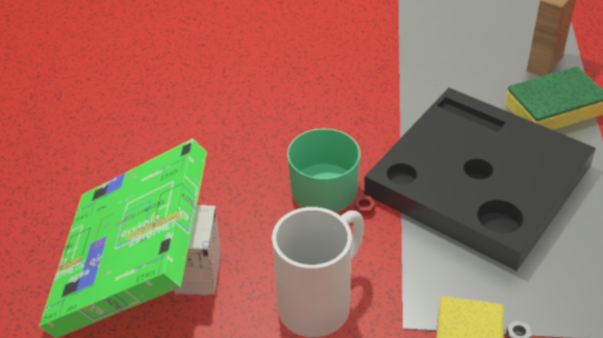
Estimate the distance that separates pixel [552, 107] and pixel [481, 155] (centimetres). 11.6 centimetres.
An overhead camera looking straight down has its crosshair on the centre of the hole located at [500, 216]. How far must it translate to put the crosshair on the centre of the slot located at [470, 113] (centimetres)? 15.3 centimetres.
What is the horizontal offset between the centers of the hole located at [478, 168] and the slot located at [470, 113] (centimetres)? 8.6 centimetres.
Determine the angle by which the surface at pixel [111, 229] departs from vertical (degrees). 56°.
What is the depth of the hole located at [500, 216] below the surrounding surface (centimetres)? 2.0 centimetres.
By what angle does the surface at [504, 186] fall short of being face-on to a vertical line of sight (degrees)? 0°.
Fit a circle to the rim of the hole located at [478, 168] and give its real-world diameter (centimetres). 3.1 centimetres.
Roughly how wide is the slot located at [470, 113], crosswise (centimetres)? 2.0 centimetres.
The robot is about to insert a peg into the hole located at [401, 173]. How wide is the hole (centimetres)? 3.2 centimetres.
